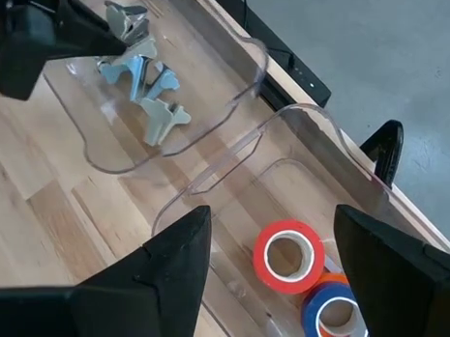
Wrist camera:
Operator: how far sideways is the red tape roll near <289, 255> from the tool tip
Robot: 1.2 inches right
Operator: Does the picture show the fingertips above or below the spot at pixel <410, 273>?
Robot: above
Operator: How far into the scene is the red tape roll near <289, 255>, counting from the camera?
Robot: 12.3 inches
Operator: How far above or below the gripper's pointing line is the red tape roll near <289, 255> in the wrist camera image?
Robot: 5.5 inches down
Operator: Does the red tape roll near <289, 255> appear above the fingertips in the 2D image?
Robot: no
